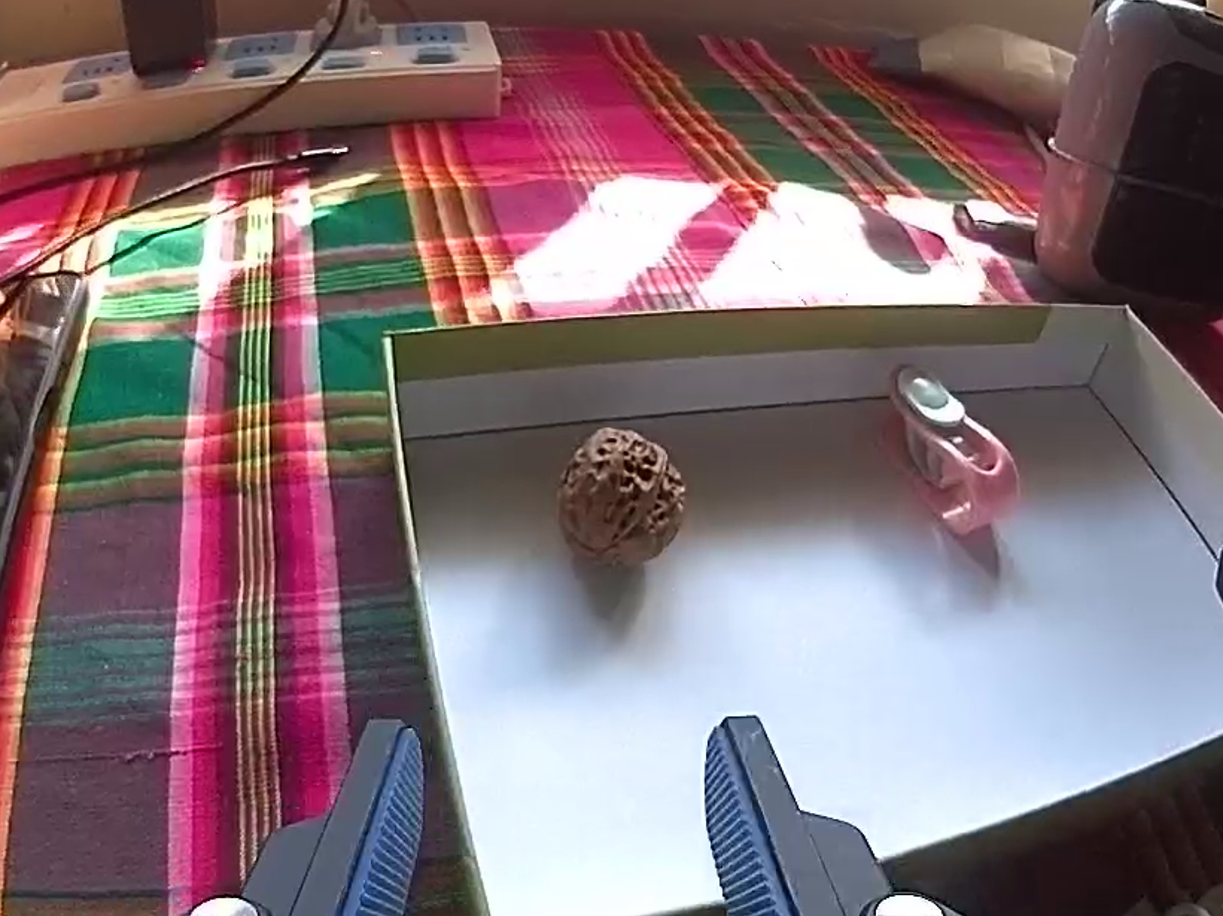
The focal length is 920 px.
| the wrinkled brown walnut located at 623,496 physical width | 29 mm. |
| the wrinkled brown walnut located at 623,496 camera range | 204 mm. |
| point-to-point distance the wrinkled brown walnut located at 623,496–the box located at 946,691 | 89 mm. |
